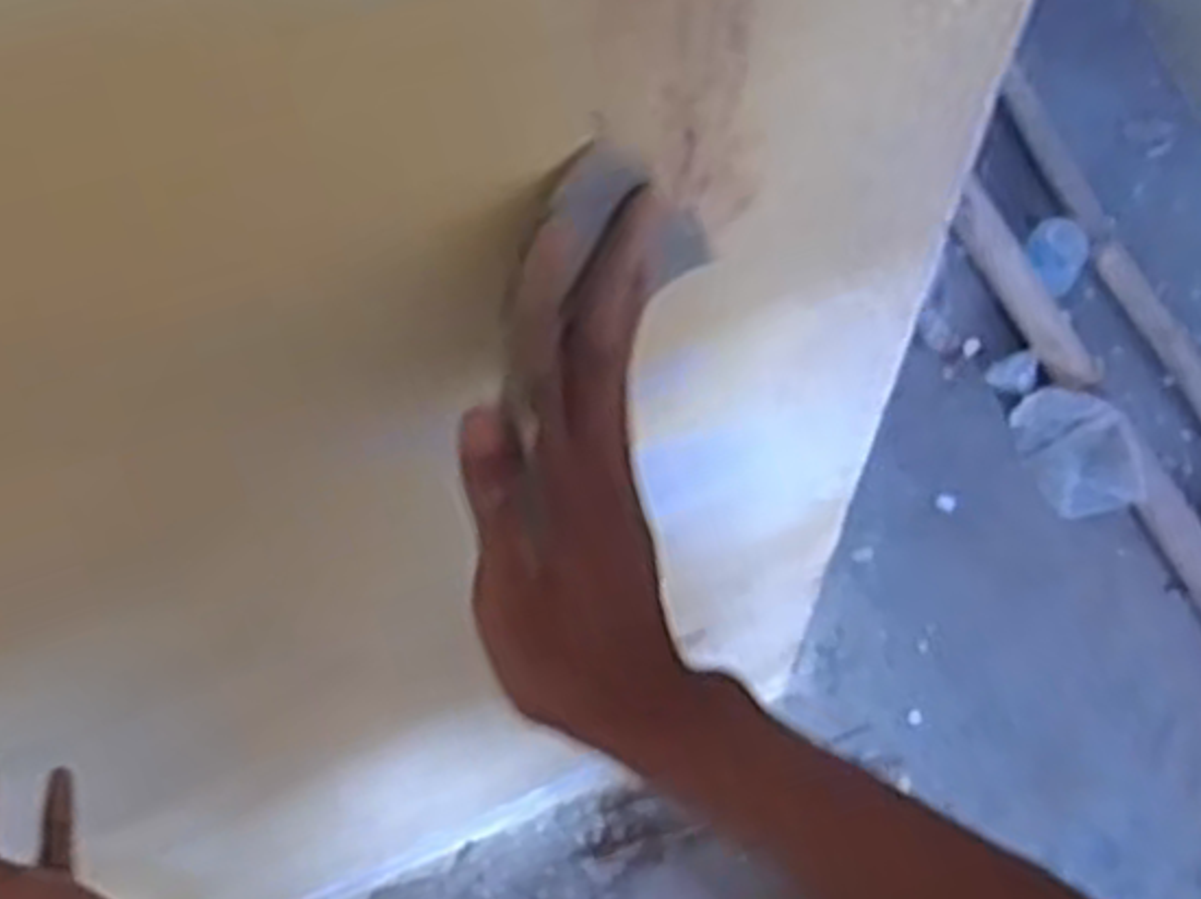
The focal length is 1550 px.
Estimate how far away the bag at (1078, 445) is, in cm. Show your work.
Edges: (1050, 385), (1094, 516)
Real size ≈ 15.3 cm
Size in pixels = √((1094 - 1050)² + (516 - 385)²) = 138 px
Distance from the camera = focal length · real size / size in pixels = 1550 · 15.3 / 138 = 171.8 cm
